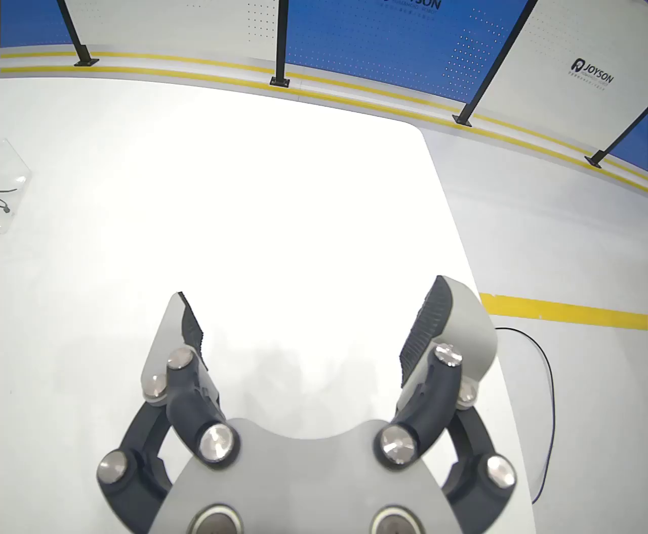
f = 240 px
> Depth of the point at (299,147) from the viewer, in centimeters?
Around 33.3 cm
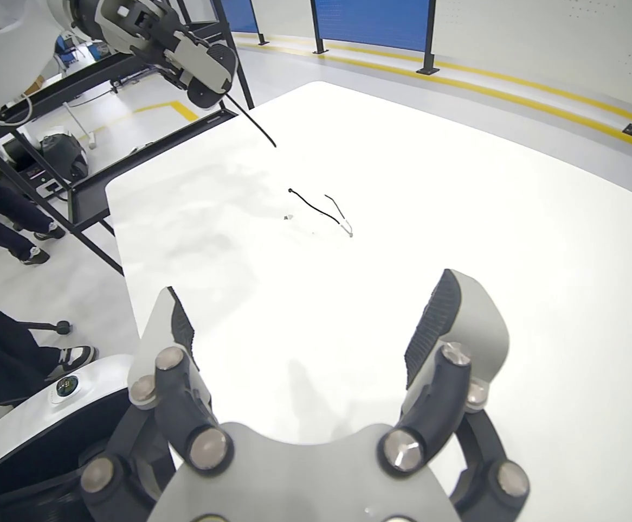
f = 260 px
> Depth of the point at (476,99) from the viewer, in centimeters?
Around 149.2 cm
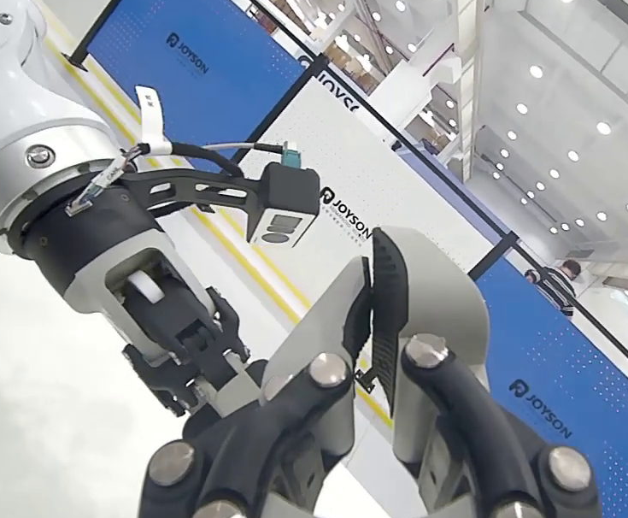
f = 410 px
> Depth of the point at (403,181) from the viewer, in centimeters?
Around 151.3 cm
